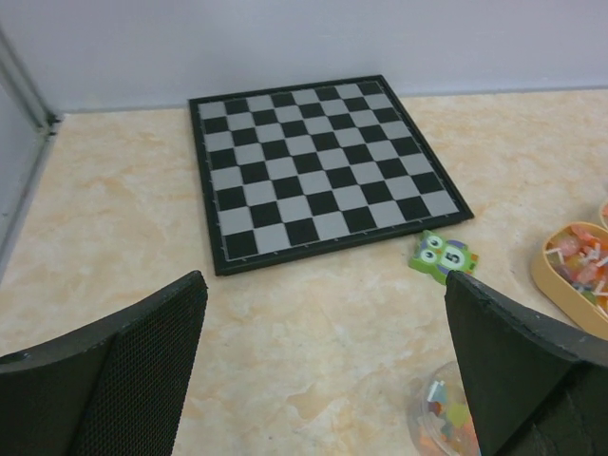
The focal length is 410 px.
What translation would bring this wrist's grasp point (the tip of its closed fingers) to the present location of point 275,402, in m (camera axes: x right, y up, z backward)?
(-0.035, -0.145, -0.239)

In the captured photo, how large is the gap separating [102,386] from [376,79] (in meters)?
0.67

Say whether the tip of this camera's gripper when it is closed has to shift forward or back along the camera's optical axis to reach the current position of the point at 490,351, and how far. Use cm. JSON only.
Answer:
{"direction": "back", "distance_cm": 4.3}

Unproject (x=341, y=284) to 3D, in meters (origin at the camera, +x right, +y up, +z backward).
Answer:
(0.043, -0.064, -0.463)

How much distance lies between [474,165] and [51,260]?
1.828 feet

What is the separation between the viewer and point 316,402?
0.39 m

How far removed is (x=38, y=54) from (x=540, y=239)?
732mm

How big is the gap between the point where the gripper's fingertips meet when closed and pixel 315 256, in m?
0.34

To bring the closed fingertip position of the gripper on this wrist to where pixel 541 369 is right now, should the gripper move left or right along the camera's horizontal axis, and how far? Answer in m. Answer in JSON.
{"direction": "right", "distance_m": 0.041}

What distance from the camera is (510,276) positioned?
46.6 centimetres

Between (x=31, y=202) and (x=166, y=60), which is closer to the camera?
(x=31, y=202)

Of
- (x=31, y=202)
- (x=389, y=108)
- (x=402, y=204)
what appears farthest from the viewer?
(x=389, y=108)

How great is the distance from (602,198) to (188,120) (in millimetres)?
607

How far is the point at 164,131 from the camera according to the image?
2.031ft

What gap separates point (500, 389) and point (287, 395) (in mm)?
320

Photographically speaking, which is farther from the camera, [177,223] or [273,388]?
[177,223]

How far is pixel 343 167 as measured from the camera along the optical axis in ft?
1.78

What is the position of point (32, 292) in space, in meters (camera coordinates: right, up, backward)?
(-0.295, -0.070, -0.460)

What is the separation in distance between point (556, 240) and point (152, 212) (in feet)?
1.59

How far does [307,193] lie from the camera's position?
1.697ft

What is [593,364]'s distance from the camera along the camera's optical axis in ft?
0.22

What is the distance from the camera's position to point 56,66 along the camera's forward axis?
0.61 meters

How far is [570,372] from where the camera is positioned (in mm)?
72

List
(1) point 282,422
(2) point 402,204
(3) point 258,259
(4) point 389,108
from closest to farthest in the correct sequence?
(1) point 282,422 → (3) point 258,259 → (2) point 402,204 → (4) point 389,108

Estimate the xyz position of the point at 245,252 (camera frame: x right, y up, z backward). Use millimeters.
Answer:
(-65, -27, -465)

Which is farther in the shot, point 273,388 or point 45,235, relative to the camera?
point 45,235

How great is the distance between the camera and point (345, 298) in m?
0.45
